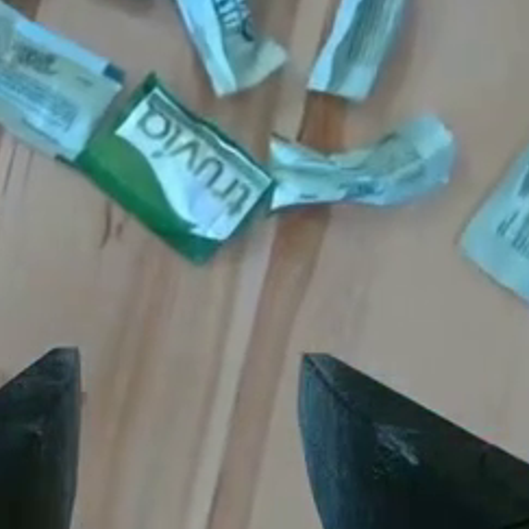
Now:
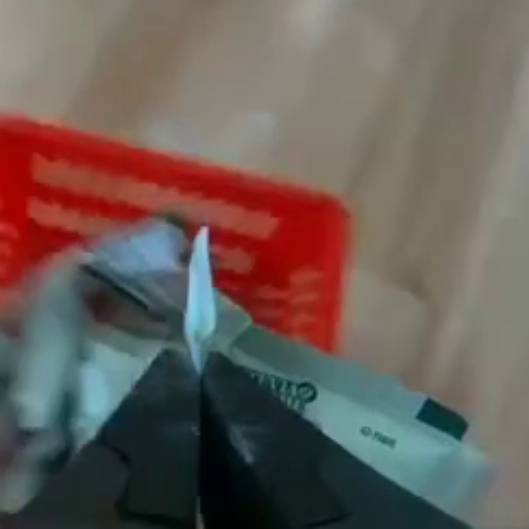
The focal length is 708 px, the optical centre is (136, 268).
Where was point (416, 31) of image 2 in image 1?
out of view
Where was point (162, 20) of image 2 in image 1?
out of view
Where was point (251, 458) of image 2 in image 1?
on the gripper
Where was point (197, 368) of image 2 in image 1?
on the gripper
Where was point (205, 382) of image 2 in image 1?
on the gripper
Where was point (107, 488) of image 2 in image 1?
on the gripper
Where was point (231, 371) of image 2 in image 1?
on the gripper
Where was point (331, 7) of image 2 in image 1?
out of view
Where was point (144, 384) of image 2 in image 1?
on the gripper
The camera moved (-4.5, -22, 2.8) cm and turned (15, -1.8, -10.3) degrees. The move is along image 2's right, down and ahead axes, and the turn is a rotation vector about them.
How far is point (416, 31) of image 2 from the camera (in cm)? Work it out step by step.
Same point in image 1: out of view, so can't triangulate
Depth by eye ≈ 30.8 cm
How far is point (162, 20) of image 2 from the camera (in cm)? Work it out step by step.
Same point in image 1: out of view, so can't triangulate
Depth by eye ≈ 29.3 cm
